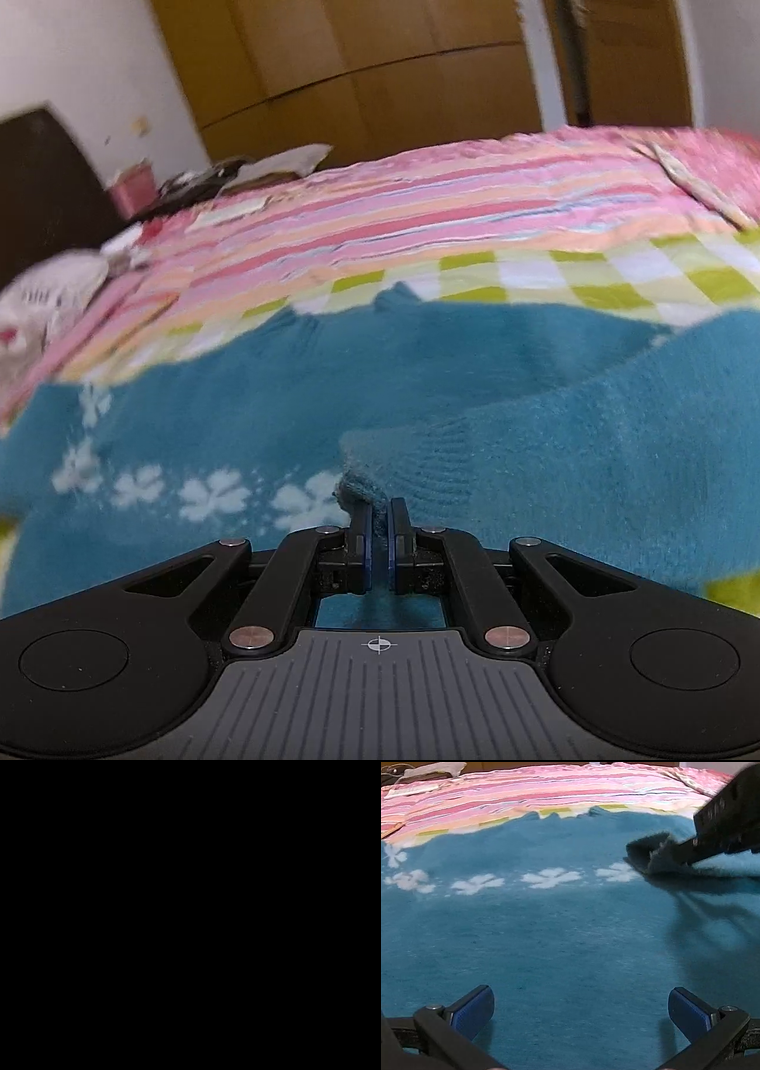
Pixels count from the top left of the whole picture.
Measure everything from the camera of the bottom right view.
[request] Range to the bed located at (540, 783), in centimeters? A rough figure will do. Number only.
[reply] 78
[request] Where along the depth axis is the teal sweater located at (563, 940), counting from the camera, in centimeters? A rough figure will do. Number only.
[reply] 22
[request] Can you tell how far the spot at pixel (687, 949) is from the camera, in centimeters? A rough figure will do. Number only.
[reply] 20
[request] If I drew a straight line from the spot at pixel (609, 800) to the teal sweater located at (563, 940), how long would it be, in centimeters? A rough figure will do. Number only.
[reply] 49
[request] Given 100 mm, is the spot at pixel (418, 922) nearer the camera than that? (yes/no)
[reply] no
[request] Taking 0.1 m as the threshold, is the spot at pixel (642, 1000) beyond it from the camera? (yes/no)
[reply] yes
